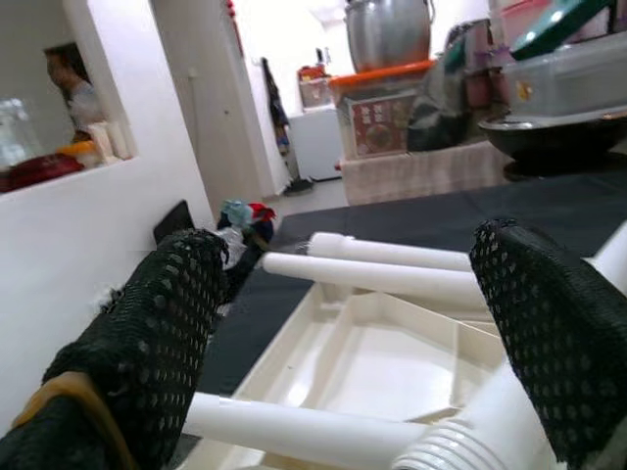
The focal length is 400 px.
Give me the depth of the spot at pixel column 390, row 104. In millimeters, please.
1182 mm
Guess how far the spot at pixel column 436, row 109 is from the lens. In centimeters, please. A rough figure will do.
117 cm
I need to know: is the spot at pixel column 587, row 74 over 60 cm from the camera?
Yes
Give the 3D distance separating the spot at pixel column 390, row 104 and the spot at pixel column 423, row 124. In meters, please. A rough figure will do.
0.12 m
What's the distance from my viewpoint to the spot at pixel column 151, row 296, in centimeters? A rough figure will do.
7 cm
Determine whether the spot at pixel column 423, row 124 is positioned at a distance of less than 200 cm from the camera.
Yes
